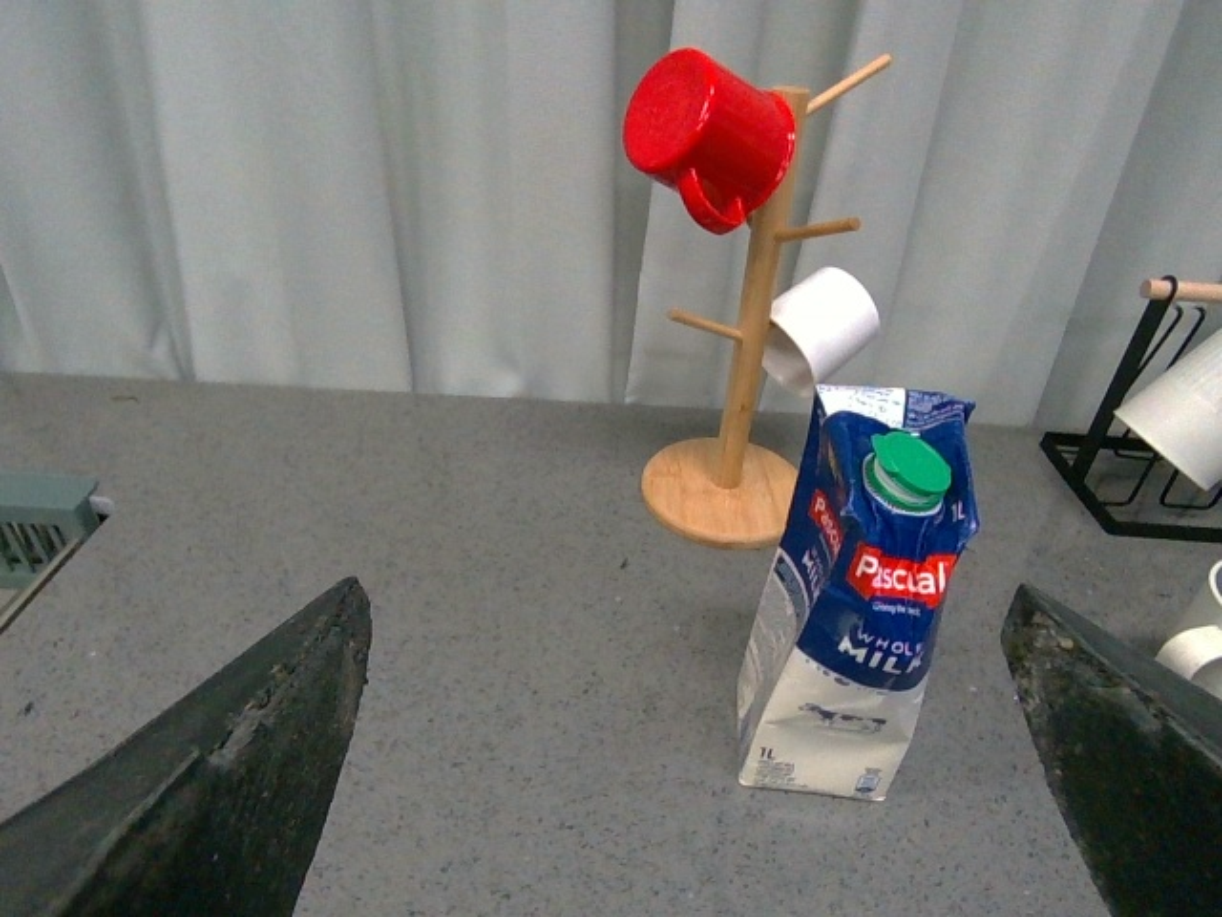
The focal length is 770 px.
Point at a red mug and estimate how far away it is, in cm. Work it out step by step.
Position in the image: (711, 134)
Endpoints: (646, 75), (772, 190)
Apparent span = √((772 - 646)² + (190 - 75)²) = 171 px
Actual span ≈ 9.1 cm
Depth = focal length · actual span / apparent span = 770 · 9.1 / 171 = 41.0 cm
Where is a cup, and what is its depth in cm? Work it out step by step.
Position in the image: (825, 319)
Endpoints: (783, 294), (845, 362)
Apparent span = √((845 - 783)² + (362 - 294)²) = 92 px
Actual span ≈ 6.3 cm
Depth = focal length · actual span / apparent span = 770 · 6.3 / 92 = 52.7 cm
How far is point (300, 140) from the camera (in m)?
0.581
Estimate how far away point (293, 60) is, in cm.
54.9
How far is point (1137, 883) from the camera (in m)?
0.078
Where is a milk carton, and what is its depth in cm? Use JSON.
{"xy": [881, 526], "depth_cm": 28.6}
